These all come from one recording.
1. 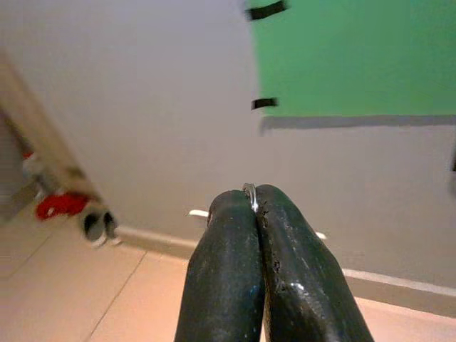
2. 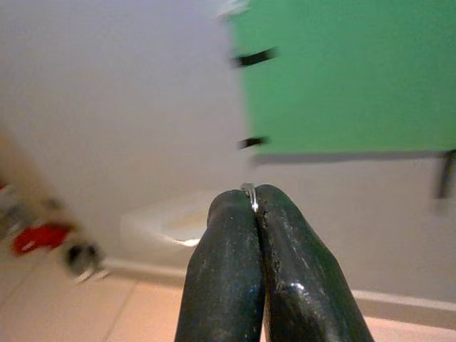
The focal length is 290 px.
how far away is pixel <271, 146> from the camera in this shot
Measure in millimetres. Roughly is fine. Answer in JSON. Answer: {"value_mm": 495}
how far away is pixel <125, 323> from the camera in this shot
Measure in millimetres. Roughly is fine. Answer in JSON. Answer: {"value_mm": 904}
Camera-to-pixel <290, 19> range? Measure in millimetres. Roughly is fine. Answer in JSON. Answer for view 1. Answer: {"value_mm": 422}
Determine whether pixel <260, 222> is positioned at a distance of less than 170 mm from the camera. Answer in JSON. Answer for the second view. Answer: {"value": true}
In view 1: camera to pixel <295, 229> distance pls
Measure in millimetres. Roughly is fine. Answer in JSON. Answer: {"value_mm": 65}
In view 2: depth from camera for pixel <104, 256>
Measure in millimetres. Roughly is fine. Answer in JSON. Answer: {"value_mm": 996}
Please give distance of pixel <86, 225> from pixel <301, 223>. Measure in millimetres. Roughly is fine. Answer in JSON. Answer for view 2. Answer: {"value_mm": 956}
